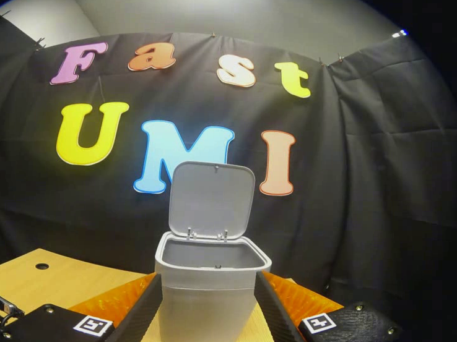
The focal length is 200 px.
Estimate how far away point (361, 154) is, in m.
0.704
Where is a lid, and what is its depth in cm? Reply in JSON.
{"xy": [212, 187], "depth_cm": 44.4}
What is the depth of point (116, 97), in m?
0.657
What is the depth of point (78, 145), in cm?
62.7
